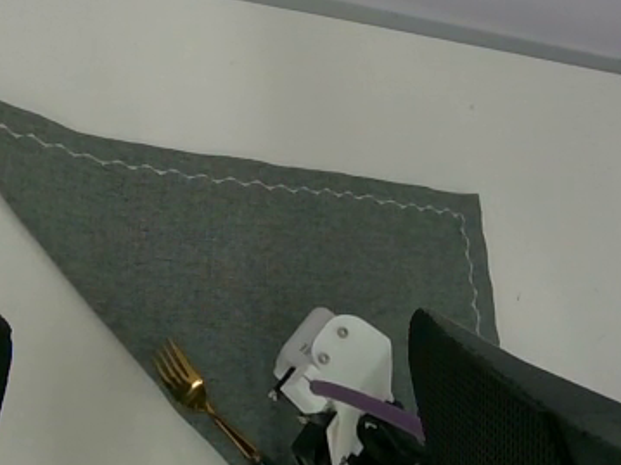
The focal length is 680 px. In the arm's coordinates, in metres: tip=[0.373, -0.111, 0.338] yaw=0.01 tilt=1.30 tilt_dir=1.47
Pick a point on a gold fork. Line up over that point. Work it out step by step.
Gold fork: at (179, 374)
Where the gripper would land: (23, 450)
Error right in the image ≈ 0.102 m
Error up in the image ≈ 0.055 m
Image right, in the arm's axes = (cos(yaw), sin(yaw)) = (cos(0.01), sin(0.01)) = (1.000, 0.010)
Image up, in the arm's axes = (-sin(yaw), cos(yaw)) = (-0.010, 1.000)
Move = error right × image right + error up × image up = 0.102 × (1.000, 0.010) + 0.055 × (-0.010, 1.000) = (0.101, 0.056) m
Target = tip + move = (0.373, -0.111) + (0.101, 0.056) = (0.474, -0.055) m
Distance to move = √(0.101² + 0.056²) = 0.115 m
Lined up before the move (within 0.02 m)? 0.115 ≥ 0.02, so no
